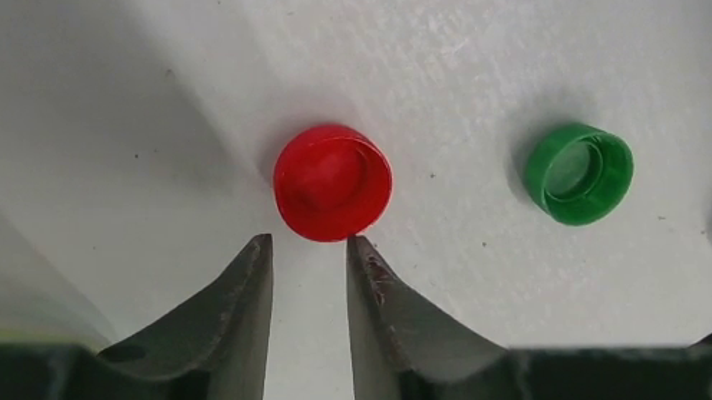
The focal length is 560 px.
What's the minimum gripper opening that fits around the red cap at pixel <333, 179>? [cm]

About 3.3 centimetres.

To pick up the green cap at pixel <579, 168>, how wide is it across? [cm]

About 3.0 centimetres.

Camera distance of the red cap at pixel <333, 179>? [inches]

About 6.4 inches.

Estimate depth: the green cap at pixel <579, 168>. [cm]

About 18.0 centimetres.

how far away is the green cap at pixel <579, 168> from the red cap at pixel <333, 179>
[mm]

About 81 millimetres.

